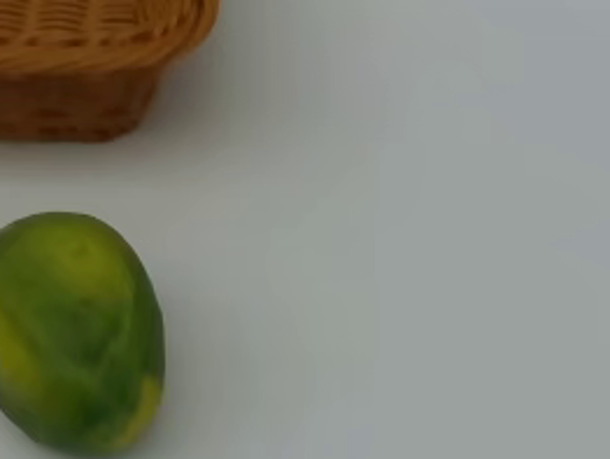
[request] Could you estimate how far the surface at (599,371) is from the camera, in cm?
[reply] 48.1 cm
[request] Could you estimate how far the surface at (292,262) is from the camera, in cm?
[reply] 50.6 cm
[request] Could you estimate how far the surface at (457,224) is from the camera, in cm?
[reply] 52.4 cm
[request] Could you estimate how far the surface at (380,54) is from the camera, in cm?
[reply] 59.0 cm
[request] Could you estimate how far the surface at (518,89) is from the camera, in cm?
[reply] 58.0 cm
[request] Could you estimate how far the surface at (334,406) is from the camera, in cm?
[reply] 46.3 cm
